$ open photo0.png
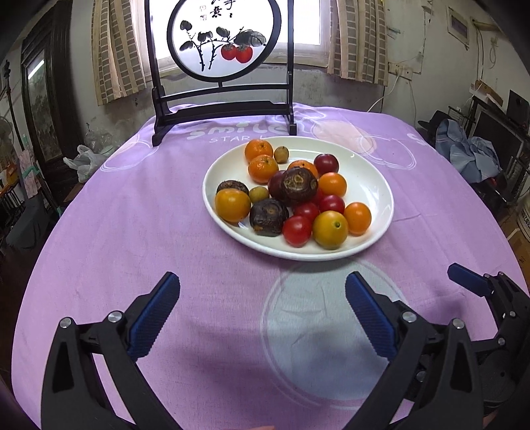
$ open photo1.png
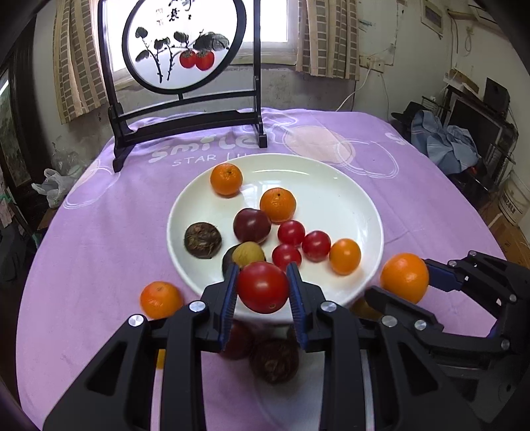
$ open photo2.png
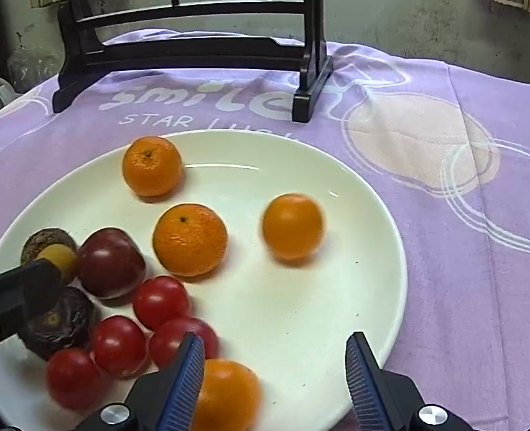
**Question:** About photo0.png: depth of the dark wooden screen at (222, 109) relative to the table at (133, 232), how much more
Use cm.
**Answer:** 22.5 centimeters

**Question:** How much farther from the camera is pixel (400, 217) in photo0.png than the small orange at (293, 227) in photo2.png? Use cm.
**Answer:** 4.3 centimeters

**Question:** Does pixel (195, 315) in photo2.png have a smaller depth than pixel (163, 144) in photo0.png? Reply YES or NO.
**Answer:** YES

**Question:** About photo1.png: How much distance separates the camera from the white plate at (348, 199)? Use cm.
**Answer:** 27.2 centimeters

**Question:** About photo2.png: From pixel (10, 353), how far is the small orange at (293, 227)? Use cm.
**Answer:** 17.8 centimeters

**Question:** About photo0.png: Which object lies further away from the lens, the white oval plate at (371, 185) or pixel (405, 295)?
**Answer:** the white oval plate at (371, 185)

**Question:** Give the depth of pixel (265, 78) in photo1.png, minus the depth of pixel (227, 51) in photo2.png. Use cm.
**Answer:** 44.1 centimeters

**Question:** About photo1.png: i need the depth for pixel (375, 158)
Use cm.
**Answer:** 37.7 centimeters

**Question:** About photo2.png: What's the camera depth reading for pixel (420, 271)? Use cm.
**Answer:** 22.6 centimeters

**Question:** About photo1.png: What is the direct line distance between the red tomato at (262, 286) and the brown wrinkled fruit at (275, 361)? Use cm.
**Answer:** 8.5 centimeters

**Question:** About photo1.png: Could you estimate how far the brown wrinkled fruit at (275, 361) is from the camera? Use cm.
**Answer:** 13.3 centimeters

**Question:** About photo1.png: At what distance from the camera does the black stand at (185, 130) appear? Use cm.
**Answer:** 41.9 centimeters

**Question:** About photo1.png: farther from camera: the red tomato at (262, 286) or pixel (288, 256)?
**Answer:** pixel (288, 256)

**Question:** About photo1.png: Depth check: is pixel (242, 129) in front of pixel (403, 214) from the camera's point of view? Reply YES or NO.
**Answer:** NO

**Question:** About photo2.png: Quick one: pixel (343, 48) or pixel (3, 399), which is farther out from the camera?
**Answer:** pixel (343, 48)

